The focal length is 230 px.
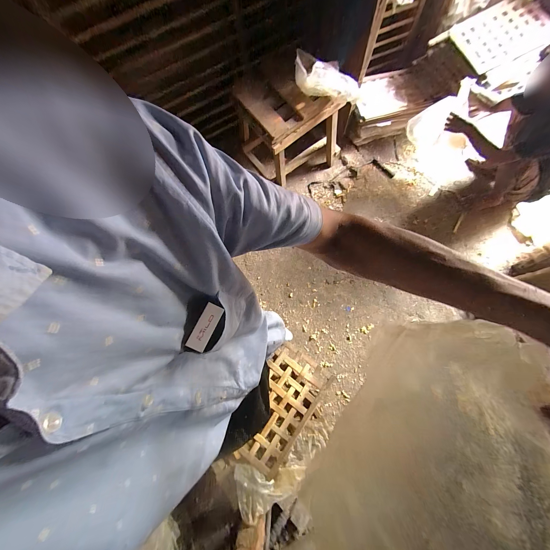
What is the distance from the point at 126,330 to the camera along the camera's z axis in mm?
191

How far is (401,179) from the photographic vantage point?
1.71 metres

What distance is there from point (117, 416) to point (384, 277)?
1.086 ft

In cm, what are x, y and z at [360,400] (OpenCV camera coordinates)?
(21.2, 31.0, 58.2)

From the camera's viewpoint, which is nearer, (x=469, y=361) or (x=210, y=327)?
(x=210, y=327)

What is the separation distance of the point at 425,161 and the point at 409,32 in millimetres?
735

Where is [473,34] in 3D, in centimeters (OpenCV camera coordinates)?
(107.1, -129.8, 126.7)

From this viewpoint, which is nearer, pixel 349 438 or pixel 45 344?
pixel 45 344

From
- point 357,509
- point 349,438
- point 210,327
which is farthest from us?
point 349,438

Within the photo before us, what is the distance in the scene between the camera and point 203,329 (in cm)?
25.5

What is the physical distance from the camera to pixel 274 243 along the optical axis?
0.27 meters

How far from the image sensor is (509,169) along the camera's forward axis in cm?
140.6

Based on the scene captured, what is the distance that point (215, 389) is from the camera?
1.129 ft

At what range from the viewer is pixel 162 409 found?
0.25m

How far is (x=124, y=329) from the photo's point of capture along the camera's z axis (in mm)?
188

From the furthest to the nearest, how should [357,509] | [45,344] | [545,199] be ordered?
[545,199] → [357,509] → [45,344]

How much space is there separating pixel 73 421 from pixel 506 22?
7.524 feet

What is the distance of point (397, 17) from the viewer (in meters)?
1.27

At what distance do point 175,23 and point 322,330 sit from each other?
163.6cm

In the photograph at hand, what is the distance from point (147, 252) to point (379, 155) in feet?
6.51

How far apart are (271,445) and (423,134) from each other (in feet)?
6.41

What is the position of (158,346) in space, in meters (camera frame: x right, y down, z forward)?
(-0.110, 0.068, 0.223)

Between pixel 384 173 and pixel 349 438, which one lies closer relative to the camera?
pixel 349 438
